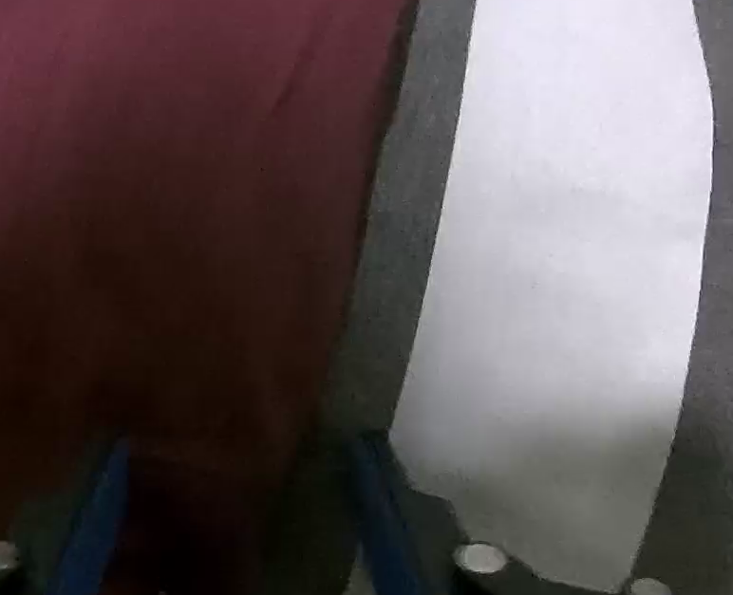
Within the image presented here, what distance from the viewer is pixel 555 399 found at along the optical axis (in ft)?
0.388

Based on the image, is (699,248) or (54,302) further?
(54,302)

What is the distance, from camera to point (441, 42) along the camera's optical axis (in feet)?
0.460

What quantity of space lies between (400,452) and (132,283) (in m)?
0.075

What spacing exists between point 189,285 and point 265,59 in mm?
63

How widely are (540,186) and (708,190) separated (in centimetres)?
4.2

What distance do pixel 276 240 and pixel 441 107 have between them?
5.1 cm

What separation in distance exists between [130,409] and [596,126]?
12.9 centimetres

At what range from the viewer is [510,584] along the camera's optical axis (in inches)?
2.85

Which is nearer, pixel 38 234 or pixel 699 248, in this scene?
pixel 699 248

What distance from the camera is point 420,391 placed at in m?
0.124

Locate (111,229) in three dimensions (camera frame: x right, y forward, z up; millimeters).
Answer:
(-65, 141, 18)

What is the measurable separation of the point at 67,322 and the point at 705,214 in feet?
0.518

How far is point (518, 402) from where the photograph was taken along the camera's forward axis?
0.393ft

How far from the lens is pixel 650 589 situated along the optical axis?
7.3 centimetres

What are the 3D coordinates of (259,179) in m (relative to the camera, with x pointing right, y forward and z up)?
(-0.025, 0.136, 0.028)

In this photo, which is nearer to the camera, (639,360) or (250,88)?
(639,360)

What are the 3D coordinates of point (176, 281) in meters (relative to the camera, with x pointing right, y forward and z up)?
(-0.045, 0.134, 0.004)

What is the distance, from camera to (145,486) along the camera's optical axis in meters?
0.124

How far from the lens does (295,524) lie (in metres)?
0.121

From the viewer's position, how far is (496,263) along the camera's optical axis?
4.96 inches
